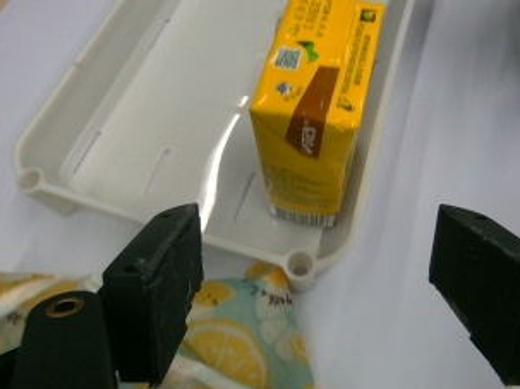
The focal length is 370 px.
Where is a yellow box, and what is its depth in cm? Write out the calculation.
Position in the image: (308, 100)
Edges: (256, 93), (362, 117)
Size in pixels = sqrt((362 - 256)^2 + (117 - 93)^2) = 109 px
Physical size: about 3.9 cm
Depth = focal length * physical size / size in pixels = 370 * 3.9 / 109 = 13.2 cm
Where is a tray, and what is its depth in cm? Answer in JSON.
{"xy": [134, 148], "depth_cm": 25.8}
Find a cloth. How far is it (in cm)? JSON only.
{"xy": [241, 365], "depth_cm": 16.8}
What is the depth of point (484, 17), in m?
0.290
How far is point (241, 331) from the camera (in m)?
0.176
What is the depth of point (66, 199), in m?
0.224
